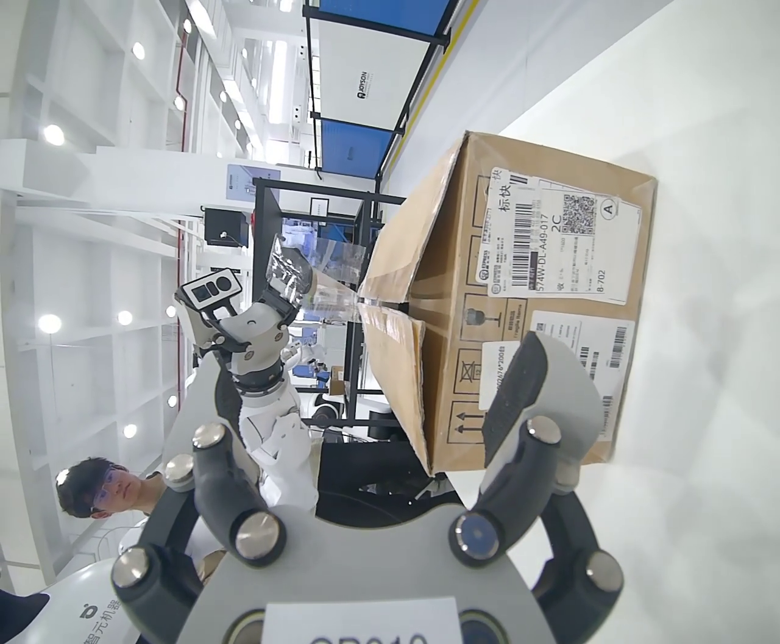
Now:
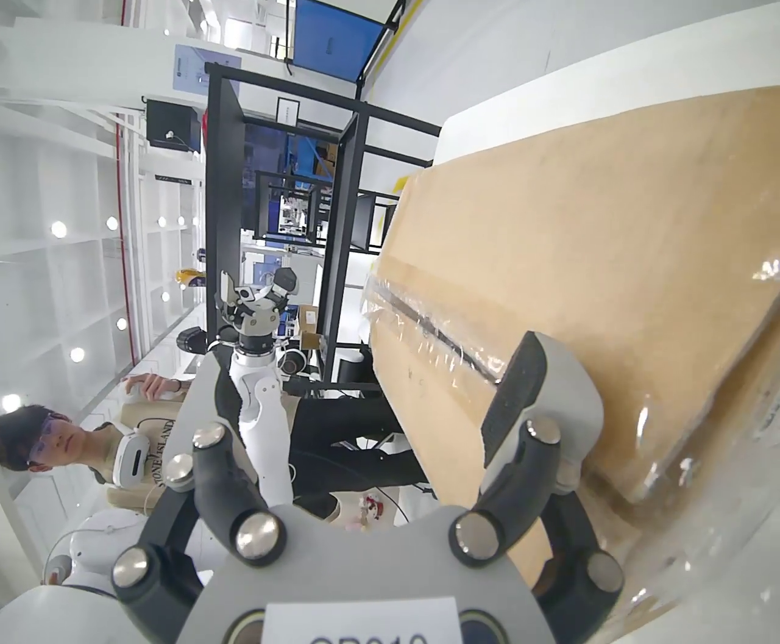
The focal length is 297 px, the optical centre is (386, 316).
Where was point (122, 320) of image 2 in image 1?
[173, 397]
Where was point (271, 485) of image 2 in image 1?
[299, 498]
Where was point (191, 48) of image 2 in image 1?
[240, 166]
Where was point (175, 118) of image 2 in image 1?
[227, 221]
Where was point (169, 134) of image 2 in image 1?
[223, 234]
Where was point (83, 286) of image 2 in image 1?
[141, 367]
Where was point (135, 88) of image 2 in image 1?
[195, 200]
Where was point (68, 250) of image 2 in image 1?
[131, 336]
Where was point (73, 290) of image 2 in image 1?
[132, 371]
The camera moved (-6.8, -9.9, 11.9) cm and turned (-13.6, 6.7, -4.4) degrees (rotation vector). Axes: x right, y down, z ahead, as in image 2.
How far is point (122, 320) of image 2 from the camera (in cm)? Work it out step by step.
In image 1: (173, 397)
Lens distortion: too large to triangulate
Depth: about 465.6 cm
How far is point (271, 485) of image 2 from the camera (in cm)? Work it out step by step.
In image 1: (299, 498)
Lens distortion: small
Without the rotation = (299, 498) rotated by (13.6, -6.7, 4.4) degrees = (261, 410)
Parallax in y = 410 - 485 = -75 px
Pixels from centre = 410 - 316 = 94 px
Depth = (focal length * move down - pixels from centre * move ahead) / parallax = (297 * (-9.9) - 94 * 11.9) / (-75) = (-2940.3 - 1118.6) / (-75) = -4058.9 / (-75) = 54.1 cm
